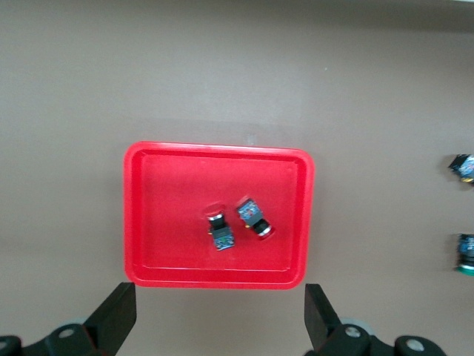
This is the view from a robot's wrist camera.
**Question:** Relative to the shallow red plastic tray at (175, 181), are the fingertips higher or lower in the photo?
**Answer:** lower

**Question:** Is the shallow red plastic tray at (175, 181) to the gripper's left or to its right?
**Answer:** left

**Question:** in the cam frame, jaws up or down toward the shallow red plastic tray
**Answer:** up

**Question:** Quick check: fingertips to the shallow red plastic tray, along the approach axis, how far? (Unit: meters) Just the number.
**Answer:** 0.366

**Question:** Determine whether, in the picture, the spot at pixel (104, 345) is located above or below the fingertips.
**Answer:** below

